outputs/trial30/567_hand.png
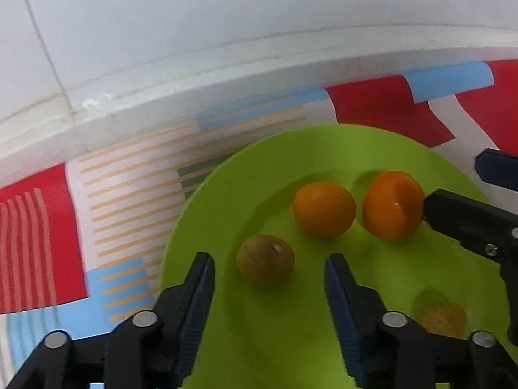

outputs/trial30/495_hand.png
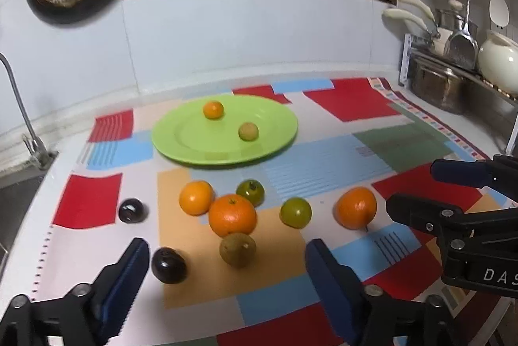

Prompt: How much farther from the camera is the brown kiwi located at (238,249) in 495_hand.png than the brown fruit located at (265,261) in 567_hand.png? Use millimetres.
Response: 30 millimeters

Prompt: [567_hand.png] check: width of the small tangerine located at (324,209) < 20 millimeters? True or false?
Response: False

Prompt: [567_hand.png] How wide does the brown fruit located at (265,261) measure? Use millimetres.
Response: 29 millimeters

